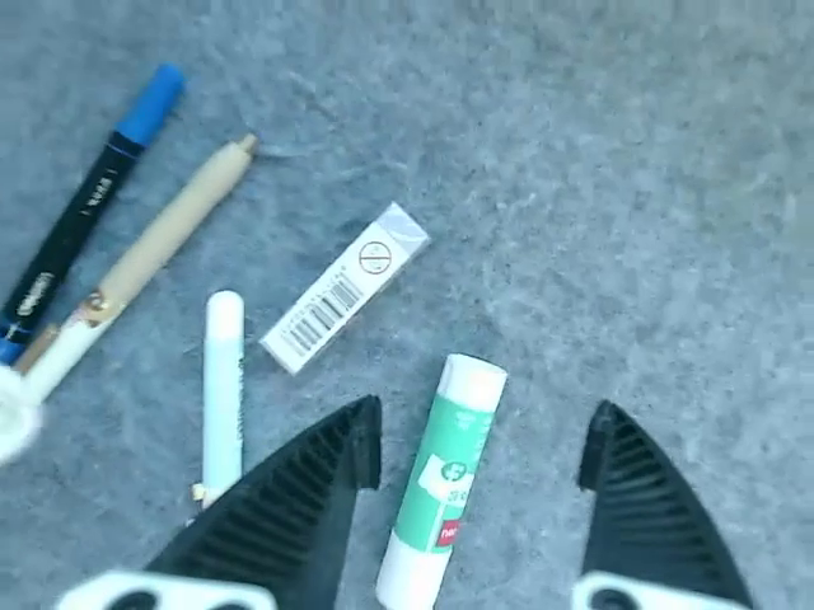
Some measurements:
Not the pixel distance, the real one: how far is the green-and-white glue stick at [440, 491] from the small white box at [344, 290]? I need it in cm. Roughly 6.8 cm.
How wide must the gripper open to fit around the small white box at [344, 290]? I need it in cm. Roughly 1.6 cm.
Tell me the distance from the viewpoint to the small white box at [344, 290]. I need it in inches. That's 6.9 in.
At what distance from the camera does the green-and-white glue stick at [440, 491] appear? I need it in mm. It's roughly 175 mm from the lens.
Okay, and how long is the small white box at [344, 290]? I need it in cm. Around 6.0 cm long.
